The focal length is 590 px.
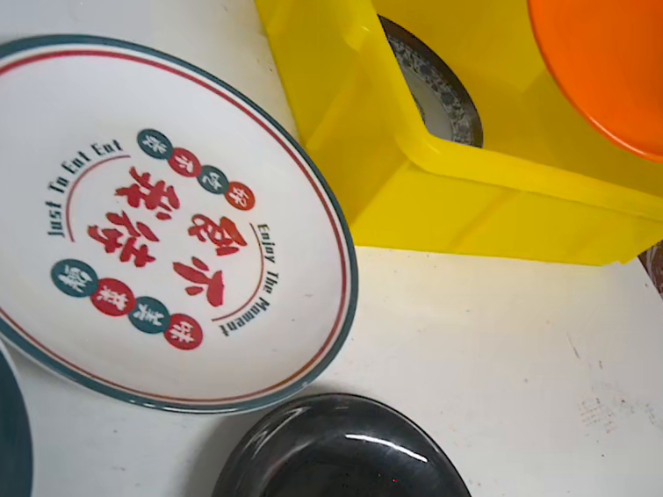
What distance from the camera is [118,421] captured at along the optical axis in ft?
0.827

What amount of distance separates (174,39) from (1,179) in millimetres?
165

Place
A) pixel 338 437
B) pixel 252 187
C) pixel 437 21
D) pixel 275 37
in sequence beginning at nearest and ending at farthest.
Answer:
pixel 338 437 < pixel 252 187 < pixel 275 37 < pixel 437 21

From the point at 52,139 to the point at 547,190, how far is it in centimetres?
27.8

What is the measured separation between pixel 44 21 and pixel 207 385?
8.43 inches

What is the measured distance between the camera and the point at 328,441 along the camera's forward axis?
282 mm

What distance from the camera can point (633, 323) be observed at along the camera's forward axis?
54.7cm

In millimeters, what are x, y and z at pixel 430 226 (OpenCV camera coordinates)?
(66, -12, 388)

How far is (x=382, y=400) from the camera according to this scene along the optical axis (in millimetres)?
330

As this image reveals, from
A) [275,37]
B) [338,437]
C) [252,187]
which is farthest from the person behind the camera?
[275,37]

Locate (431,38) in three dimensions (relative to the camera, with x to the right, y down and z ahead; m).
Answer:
(0.096, -0.178, 0.574)

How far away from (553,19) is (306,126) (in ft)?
0.530

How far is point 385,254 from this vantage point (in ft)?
1.323

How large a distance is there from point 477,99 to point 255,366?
40.7cm

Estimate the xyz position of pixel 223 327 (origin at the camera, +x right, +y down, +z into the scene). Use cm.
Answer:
(-5.1, 3.8, 29.8)

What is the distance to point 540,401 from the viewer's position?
1.326 feet

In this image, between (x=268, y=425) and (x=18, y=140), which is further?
(x=18, y=140)

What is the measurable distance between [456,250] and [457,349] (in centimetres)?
7.8

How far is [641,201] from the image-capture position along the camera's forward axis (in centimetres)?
44.6

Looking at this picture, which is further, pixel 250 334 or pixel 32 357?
pixel 250 334

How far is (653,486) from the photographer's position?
42.2 centimetres

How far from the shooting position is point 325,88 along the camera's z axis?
0.383 metres

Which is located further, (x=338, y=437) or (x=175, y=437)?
(x=338, y=437)
